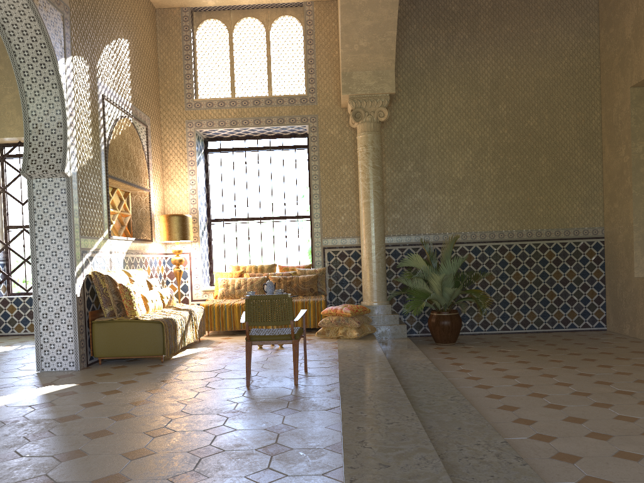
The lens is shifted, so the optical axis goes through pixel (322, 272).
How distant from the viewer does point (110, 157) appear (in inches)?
416

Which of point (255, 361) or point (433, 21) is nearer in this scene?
point (255, 361)

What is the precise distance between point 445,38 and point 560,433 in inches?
417

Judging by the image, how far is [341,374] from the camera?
7926mm

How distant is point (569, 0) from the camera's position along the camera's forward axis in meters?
13.5

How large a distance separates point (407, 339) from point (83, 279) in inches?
263

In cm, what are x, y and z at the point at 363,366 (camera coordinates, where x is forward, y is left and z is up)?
(847, -63, -143)

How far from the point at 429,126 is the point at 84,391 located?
998cm

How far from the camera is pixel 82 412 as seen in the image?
20.9 feet

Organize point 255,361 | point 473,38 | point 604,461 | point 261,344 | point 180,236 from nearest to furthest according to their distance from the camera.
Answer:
point 604,461 < point 261,344 < point 255,361 < point 180,236 < point 473,38

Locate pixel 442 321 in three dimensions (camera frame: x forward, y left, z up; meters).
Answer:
(12.20, -2.64, -1.08)

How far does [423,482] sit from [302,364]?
15.9 ft

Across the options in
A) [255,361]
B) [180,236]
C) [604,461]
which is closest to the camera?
[604,461]

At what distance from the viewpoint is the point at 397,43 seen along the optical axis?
1365 centimetres

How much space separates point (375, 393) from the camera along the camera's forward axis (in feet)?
22.2

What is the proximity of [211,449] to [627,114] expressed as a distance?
11913 mm

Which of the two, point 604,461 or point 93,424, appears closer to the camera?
point 604,461

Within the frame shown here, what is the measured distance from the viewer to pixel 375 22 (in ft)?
38.8

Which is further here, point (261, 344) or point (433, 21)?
point (433, 21)

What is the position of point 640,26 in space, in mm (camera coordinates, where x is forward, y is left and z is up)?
(11759, -6727, 5192)

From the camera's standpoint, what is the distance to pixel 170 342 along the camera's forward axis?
9.51 metres

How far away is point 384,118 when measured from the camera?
12741mm

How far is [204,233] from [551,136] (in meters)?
9.00
